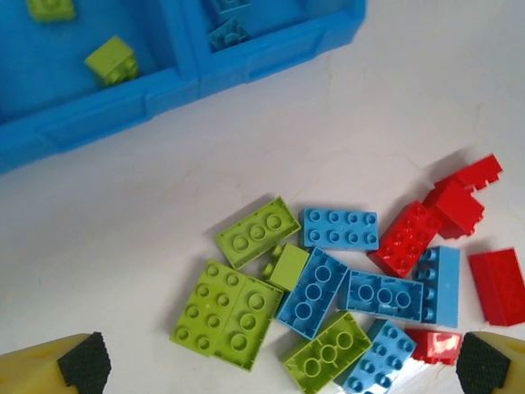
Q1. Which sideways nudge to the red lego at <499, 281> is the risky one with the lime green lego at <247, 240> nearby, left or right from the camera's view?
A1. left

Q2. Which vertical edge of the frame is not the closest one to the red lego at <499, 281>, right or left?
A2. left

